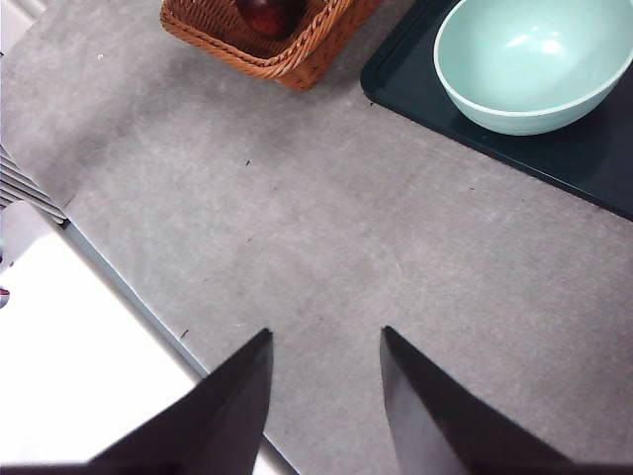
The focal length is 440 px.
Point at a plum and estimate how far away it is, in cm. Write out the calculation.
Position in the image: (269, 15)
Edges: (243, 20), (300, 20)
Span in pixels = 300 - 243 = 57 px
Real span ≈ 5.4 cm
Depth = focal length · real span / span in pixels = 440 · 5.4 / 57 = 41.7 cm
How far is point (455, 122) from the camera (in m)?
0.343
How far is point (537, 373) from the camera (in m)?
0.264
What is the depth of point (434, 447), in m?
0.078
